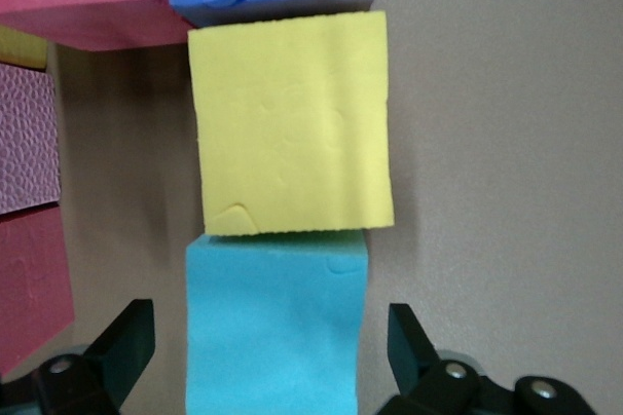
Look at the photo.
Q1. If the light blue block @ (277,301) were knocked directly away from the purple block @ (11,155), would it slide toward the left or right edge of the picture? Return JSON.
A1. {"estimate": "right"}

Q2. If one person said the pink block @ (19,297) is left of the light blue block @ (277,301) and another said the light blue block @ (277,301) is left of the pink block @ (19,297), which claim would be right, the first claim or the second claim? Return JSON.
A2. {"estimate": "the first claim"}

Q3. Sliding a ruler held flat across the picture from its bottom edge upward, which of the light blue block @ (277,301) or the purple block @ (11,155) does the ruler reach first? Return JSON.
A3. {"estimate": "the light blue block"}

